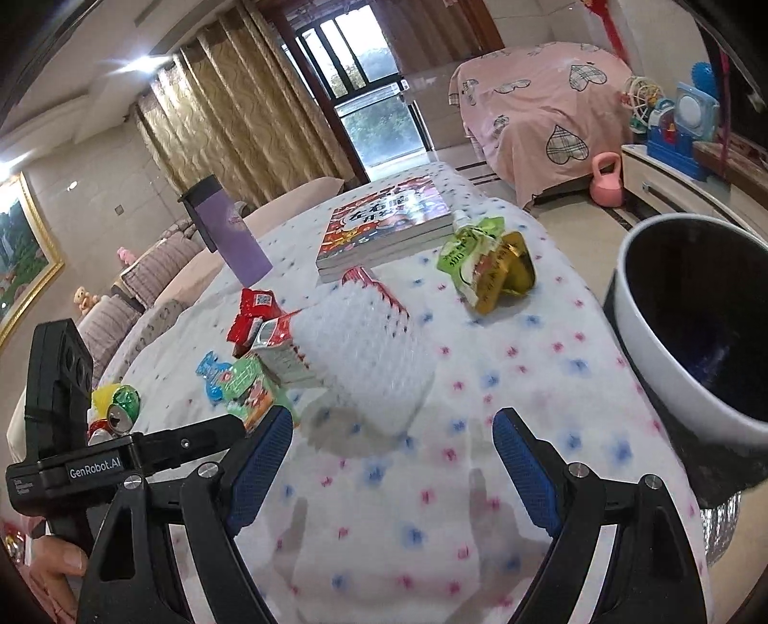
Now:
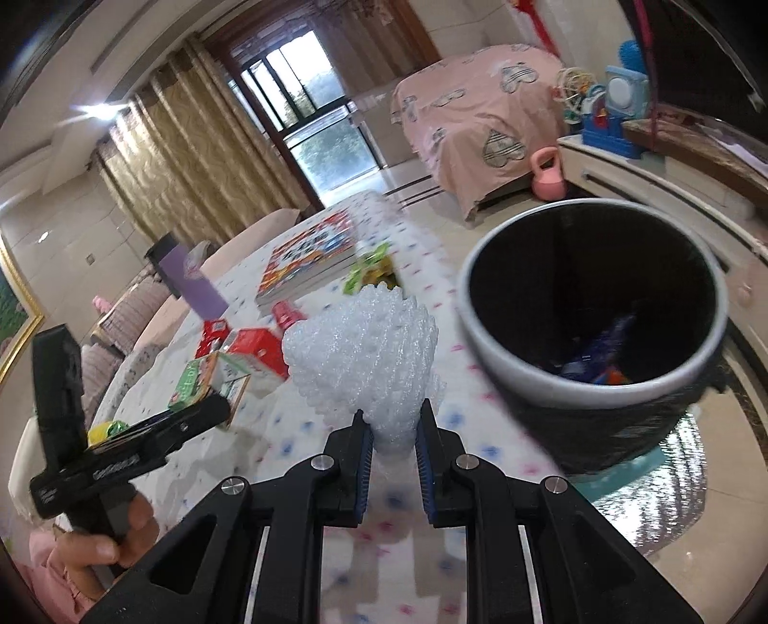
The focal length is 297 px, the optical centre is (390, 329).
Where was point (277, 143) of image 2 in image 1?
[326, 111]
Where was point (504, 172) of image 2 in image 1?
[564, 170]
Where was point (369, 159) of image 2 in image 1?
[416, 139]
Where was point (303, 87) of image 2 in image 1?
[355, 59]
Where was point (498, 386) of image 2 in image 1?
[662, 414]
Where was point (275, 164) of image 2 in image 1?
[323, 131]
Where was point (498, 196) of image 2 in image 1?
[554, 193]
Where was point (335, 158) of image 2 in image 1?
[379, 136]
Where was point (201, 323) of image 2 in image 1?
[238, 284]
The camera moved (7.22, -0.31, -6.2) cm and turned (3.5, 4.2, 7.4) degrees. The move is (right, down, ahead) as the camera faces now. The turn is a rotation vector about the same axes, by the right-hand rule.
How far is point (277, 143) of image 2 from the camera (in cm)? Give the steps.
Same point in image 1: (326, 111)
Lens distortion: too large to triangulate
Estimated depth ≈ 186.7 cm
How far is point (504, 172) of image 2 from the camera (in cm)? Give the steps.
Same point in image 1: (564, 170)
Lens distortion: too large to triangulate
Estimated depth ≈ 114.8 cm
